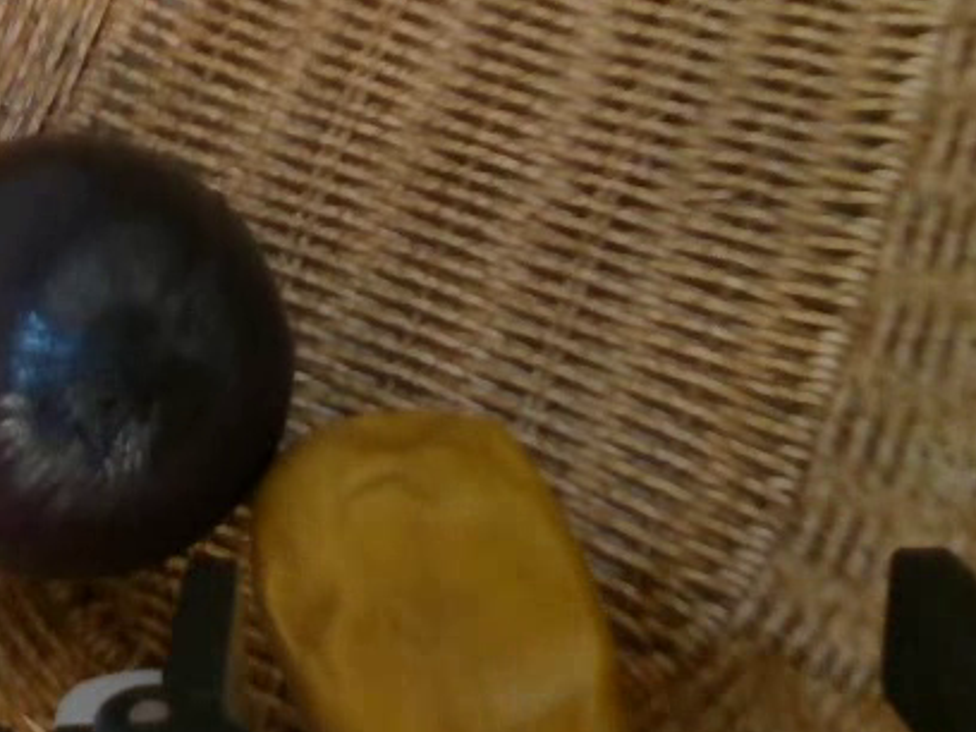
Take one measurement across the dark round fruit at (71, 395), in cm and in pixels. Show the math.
Physical size ≈ 7.7 cm
Opposite edges: (71, 139), (71, 575)
Apparent size = 575 - 139 = 436 px
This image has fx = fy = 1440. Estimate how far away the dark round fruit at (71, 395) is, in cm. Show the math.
Distance = focal length × physical size / apparent size = 1440 × 7.7 / 436 = 25.4 cm
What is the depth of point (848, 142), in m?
0.295
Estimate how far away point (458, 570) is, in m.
0.235
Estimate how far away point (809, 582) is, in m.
0.273
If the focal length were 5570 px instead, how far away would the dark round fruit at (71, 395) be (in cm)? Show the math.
Distance = focal length × physical size / apparent size = 5570 × 7.7 / 436 = 98.4 cm
